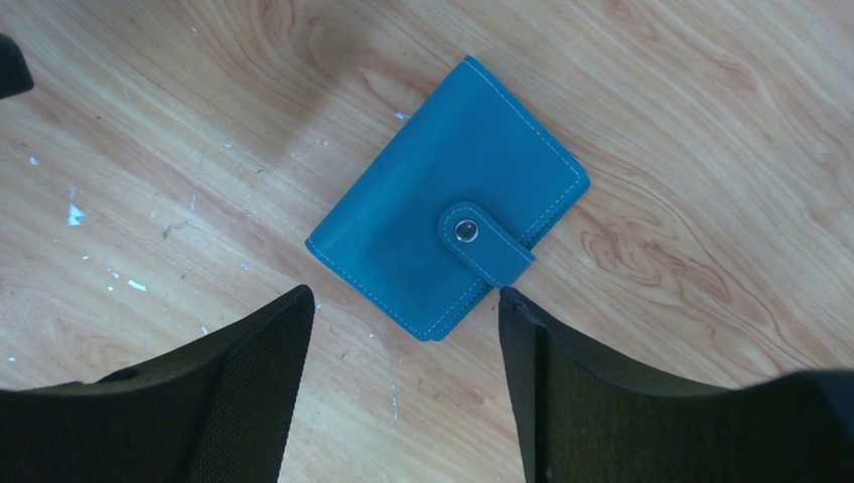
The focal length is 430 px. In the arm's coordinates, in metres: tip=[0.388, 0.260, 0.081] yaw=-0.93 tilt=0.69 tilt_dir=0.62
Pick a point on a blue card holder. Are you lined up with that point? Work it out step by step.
Blue card holder: pixel (428, 235)
Going straight down, the gripper lands at: (407, 268)
Error right in the image ≈ 0.009 m
Error up in the image ≈ 0.015 m
Image right, in the arm's axes = (cos(yaw), sin(yaw)) = (cos(-0.93), sin(-0.93)) = (0.598, -0.802)
Image up, in the arm's axes = (-sin(yaw), cos(yaw)) = (0.802, 0.598)
Move = error right × image right + error up × image up = 0.009 × (0.598, -0.802) + 0.015 × (0.802, 0.598) = (0.017, 0.002) m
Goal = tip + move = (0.388, 0.260) + (0.017, 0.002) = (0.405, 0.262) m
Distance to move = √(0.017² + 0.002²) = 0.017 m
Lined up (within 0.02 m)? 0.017 < 0.02, so yes
